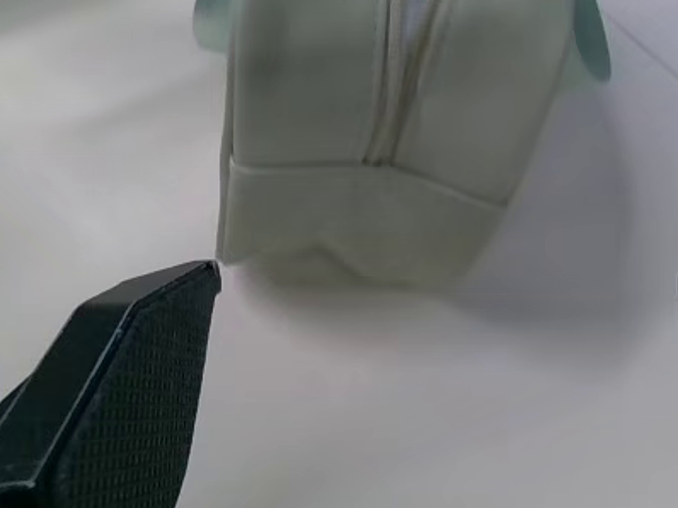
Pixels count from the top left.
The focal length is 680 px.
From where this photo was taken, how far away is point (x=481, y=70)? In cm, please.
19.0 centimetres
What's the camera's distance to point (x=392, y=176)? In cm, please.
21.4 centimetres
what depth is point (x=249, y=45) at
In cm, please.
18.3 centimetres
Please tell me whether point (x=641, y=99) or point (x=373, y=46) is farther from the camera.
point (x=641, y=99)
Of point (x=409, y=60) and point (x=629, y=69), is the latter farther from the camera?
yes
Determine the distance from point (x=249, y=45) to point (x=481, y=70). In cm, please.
6.5 centimetres
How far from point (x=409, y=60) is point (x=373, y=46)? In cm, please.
1.1 centimetres
